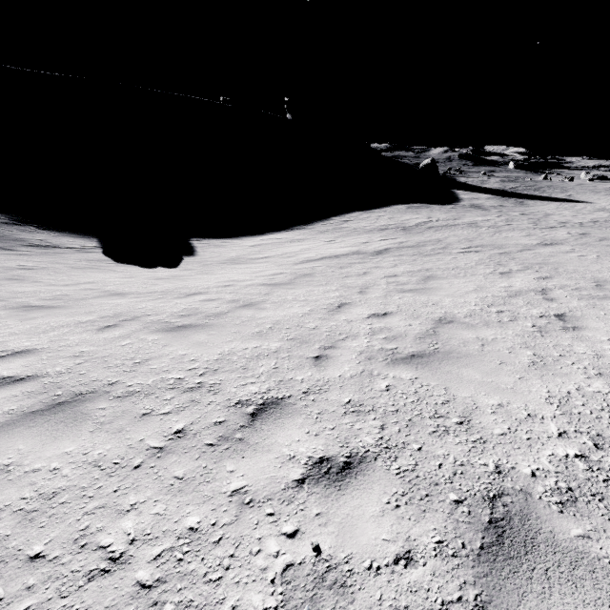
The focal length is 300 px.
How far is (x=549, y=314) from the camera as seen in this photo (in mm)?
5906

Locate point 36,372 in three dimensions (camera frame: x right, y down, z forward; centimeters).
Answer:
(-354, 89, 402)

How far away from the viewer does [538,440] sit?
2756 mm

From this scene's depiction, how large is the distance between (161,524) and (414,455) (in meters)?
1.99

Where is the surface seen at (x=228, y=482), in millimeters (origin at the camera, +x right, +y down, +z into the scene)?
(-595, 1380, 2367)

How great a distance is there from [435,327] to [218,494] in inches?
175

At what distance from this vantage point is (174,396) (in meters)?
3.49

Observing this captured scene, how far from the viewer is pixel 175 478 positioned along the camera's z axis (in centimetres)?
239

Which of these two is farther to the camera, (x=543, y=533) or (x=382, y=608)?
(x=543, y=533)

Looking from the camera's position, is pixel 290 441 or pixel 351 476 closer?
pixel 351 476

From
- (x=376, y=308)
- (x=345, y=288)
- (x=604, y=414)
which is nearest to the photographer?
(x=604, y=414)

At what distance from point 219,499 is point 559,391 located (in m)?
3.78

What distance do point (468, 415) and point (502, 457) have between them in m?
0.58

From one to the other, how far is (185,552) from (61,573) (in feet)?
2.22

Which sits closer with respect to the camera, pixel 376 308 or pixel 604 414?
pixel 604 414

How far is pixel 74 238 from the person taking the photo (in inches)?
706

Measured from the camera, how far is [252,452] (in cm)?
268

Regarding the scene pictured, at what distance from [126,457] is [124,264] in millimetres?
13031

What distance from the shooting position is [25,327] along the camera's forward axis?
5.75m

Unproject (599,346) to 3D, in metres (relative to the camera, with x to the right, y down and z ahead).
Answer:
(4.36, 0.62, 4.53)

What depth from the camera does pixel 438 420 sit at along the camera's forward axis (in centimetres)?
306

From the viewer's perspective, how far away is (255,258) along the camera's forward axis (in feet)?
51.5

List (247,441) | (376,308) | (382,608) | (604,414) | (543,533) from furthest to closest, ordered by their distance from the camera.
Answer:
(376,308), (604,414), (247,441), (543,533), (382,608)
